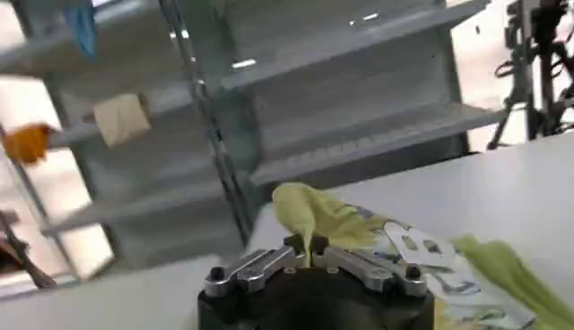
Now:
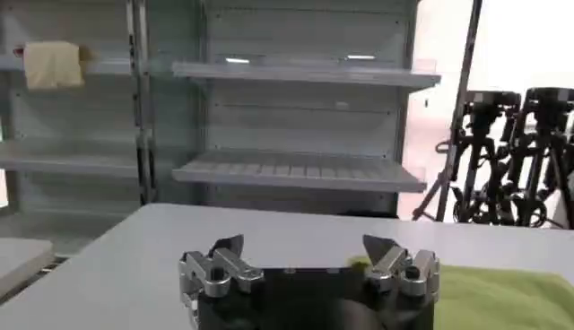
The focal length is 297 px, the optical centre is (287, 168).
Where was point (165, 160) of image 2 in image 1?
[241, 170]
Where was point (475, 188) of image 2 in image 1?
[555, 100]
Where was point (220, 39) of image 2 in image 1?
[246, 45]
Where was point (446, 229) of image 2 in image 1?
[571, 137]
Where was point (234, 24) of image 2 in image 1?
[255, 25]
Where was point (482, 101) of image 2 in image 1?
[540, 6]
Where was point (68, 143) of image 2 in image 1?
[145, 185]
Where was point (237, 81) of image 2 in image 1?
[275, 77]
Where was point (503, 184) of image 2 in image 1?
out of view
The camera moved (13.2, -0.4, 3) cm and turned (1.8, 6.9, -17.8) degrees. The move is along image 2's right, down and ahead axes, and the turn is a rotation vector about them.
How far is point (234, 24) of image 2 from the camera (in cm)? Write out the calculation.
Match in image 1: (255, 25)
Lens distortion: small
With the camera's turn undone = (255, 25) rotated by (-1.8, -6.9, 17.8) degrees = (264, 26)
Disparity in x = 264 - 234 = 30 px
Pixels from centre = 264 - 287 = -23 px
Depth = (focal length * move right - pixels from centre * move ahead) / disparity = (297 * 13.2 - (-23) * 3) / 30 = (3920.4 - (-69)) / 30 = 3989.4 / 30 = 133.0 cm
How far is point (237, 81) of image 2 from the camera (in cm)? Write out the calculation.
Match in image 1: (275, 77)
Lens distortion: small
With the camera's turn undone = (275, 77) rotated by (-1.8, -6.9, 17.8) degrees = (267, 82)
Disparity in x = 267 - 237 = 30 px
Pixels from centre = 267 - 287 = -20 px
Depth = (focal length * move right - pixels from centre * move ahead) / disparity = (297 * 13.2 - (-20) * 3) / 30 = (3920.4 - (-60)) / 30 = 3980.4 / 30 = 132.7 cm
